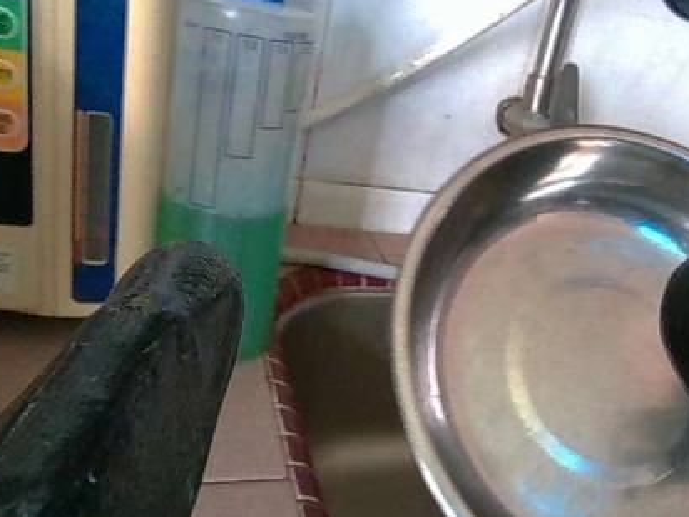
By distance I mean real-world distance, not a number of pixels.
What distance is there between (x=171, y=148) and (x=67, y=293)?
0.079m

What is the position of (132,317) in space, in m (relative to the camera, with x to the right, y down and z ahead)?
(-0.023, 0.007, 0.078)

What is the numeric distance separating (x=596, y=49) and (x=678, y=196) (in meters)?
0.333

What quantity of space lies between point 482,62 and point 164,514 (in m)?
0.469

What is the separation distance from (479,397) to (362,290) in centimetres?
25.9

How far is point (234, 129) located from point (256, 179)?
25 mm

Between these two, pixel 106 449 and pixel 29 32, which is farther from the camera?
pixel 29 32

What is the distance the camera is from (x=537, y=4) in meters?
0.480

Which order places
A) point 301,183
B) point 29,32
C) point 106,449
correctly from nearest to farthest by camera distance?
point 106,449
point 29,32
point 301,183

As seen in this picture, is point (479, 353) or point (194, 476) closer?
point (194, 476)

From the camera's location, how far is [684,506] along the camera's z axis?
0.629ft

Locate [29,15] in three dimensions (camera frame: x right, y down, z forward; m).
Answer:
(-0.114, -0.088, 0.253)

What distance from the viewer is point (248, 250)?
31.3 centimetres

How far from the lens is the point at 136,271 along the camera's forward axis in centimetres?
9.2

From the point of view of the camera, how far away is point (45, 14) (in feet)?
0.835

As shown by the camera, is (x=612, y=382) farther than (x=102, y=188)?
No

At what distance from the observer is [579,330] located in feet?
0.697

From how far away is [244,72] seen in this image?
275mm

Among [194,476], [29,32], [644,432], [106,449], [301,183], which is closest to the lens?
[106,449]

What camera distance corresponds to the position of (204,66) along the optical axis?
0.899ft

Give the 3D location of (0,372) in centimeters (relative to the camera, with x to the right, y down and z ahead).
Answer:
(-14.6, 4.9, 30.4)

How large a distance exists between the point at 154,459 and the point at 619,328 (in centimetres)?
18.0

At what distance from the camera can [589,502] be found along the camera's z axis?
0.191 metres
